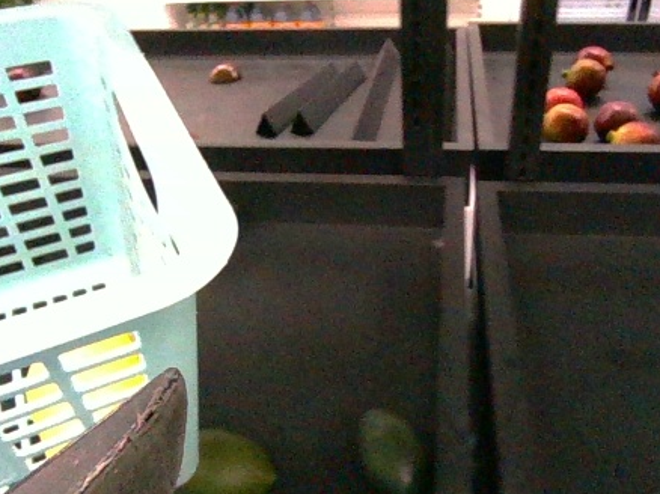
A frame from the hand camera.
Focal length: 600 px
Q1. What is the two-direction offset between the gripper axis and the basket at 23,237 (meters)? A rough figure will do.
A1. 0.26m to the left, then 0.13m down

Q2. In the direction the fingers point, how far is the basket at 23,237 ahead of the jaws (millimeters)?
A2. Approximately 293mm

